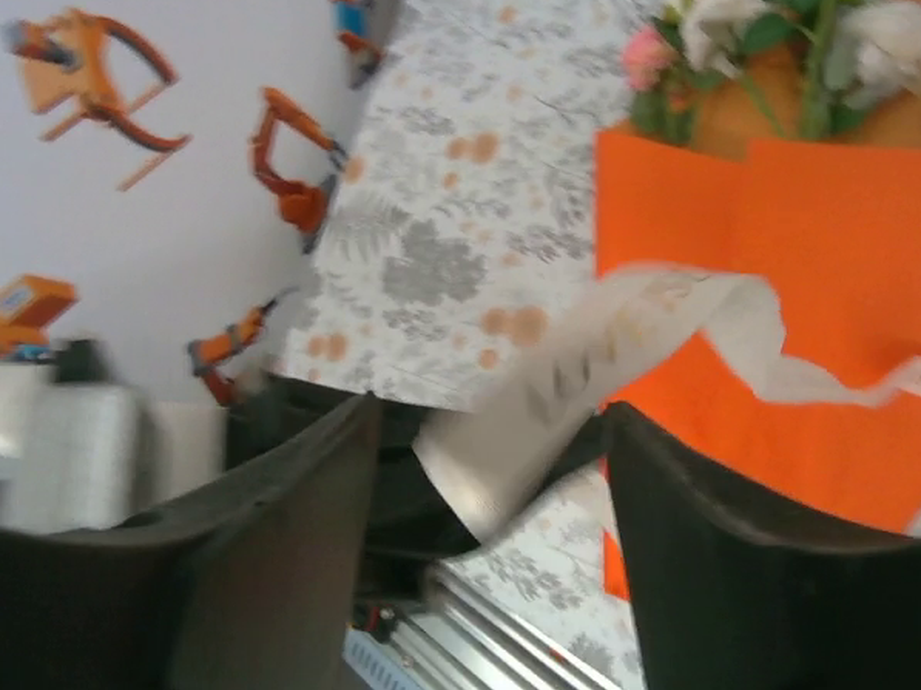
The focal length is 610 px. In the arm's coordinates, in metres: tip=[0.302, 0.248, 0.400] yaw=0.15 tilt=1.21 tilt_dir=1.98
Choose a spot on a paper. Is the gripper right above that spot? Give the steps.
Paper: pixel (488, 457)
Where the gripper would land: (772, 463)
Gap right in the picture ≈ -0.033 m
Gap up in the picture ≈ -0.008 m
Picture right, in the arm's axes = (cos(yaw), sin(yaw)) = (cos(0.15), sin(0.15)) = (0.989, 0.149)
Picture up, in the arm's axes = (-sin(yaw), cos(yaw)) = (-0.149, 0.989)
Move = gap right × picture right + gap up × picture up = -0.033 × (0.989, 0.149) + (-0.008) × (-0.149, 0.989) = (-0.031, -0.013) m
Target = tip + move = (0.302, 0.248) + (-0.031, -0.013) = (0.271, 0.235) m
Length of the move = √((-0.031)² + (-0.013)²) = 0.034 m
Lined up (within 0.02 m)? 0.034 ≥ 0.02, so no
